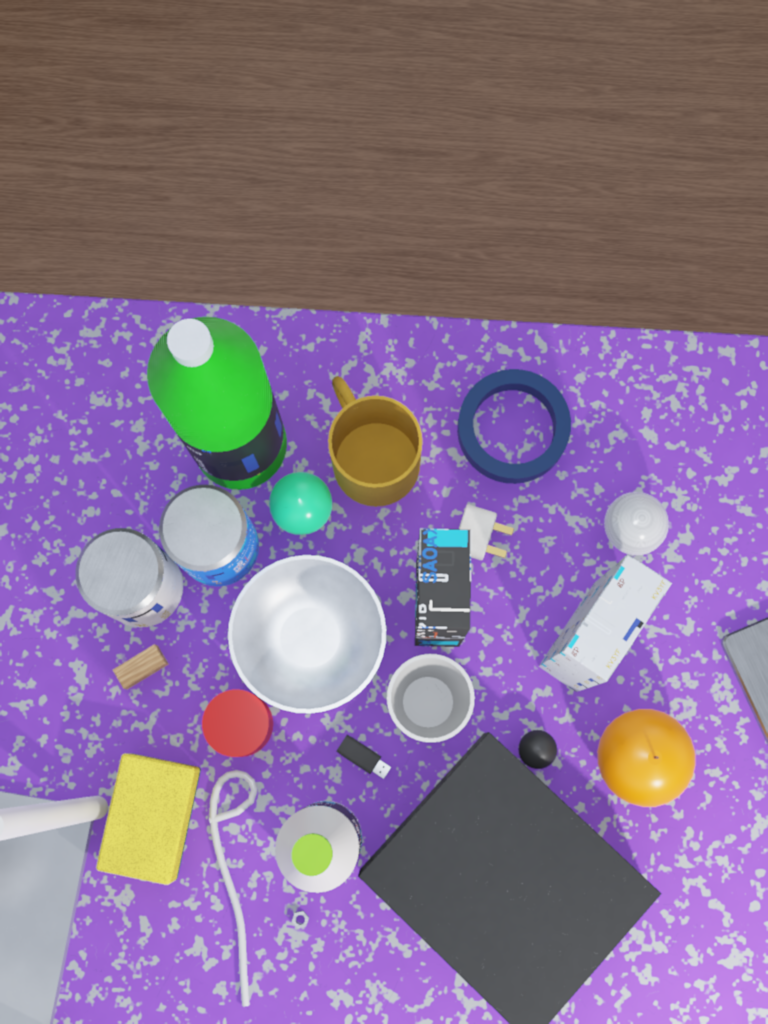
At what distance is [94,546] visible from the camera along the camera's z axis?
1090 millimetres

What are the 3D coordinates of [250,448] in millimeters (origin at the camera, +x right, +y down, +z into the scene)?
(-110, -53, 1080)

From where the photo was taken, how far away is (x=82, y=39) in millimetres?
2206

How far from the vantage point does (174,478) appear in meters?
1.213

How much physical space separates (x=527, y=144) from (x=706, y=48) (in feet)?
1.147

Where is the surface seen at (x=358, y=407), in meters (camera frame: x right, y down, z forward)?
(-0.022, -0.092, 1.149)

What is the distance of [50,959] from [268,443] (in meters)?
0.482

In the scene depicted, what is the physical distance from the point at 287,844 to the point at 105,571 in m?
0.274

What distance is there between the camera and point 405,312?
211.4 centimetres

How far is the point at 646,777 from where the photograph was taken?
3.568ft

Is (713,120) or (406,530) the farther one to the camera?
(713,120)

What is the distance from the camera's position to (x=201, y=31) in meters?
2.207

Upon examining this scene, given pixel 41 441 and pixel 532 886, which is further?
pixel 41 441

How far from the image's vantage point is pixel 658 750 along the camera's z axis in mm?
1089

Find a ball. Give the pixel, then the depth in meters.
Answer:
(636,523), 1.145 meters

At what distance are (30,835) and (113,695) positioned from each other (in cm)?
13.9

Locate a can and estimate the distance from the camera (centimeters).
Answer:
(128, 578), 108.5 centimeters

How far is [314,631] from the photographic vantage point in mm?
1182

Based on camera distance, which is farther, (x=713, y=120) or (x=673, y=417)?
(x=713, y=120)
